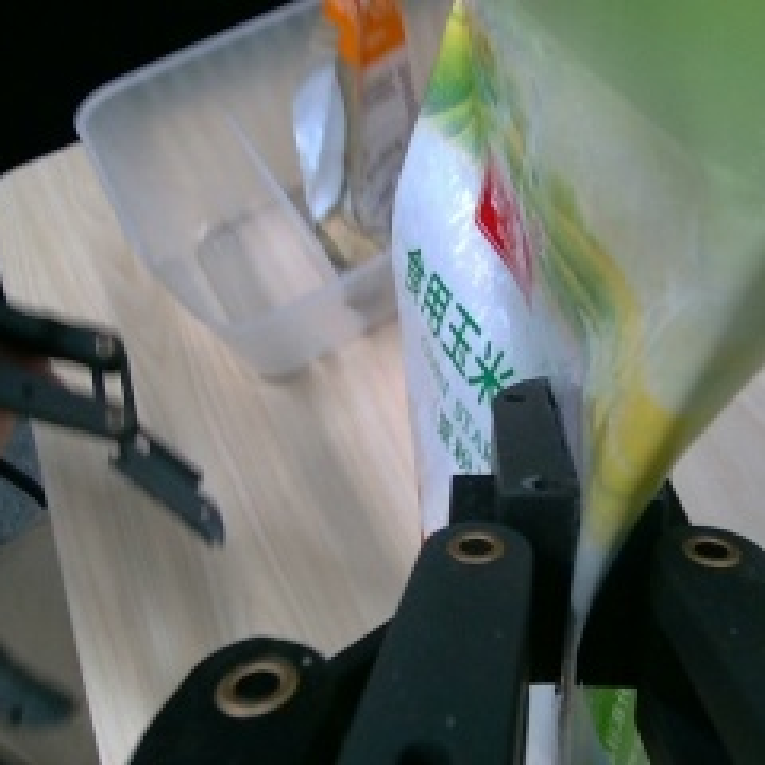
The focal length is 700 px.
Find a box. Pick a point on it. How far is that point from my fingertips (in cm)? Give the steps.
Where the fingertips would meet: pixel (538, 423), depth: about 11.2 cm
Box: pixel (183, 125), depth: about 35.6 cm
Ahead = object depth - fingertip depth = 35.6 - 11.2 = 24.4 cm
Right of the fingertips: about -16.4 cm
Down from the fingertips: about -13.9 cm
Distance = sqrt(ahead^2 + right^2 + down^2) = sqrt(24.4^2 + (-16.4)^2 + (-13.9)^2) = 32.5 cm
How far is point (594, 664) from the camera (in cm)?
8.1
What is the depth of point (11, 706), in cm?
17.5
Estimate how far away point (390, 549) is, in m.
0.287
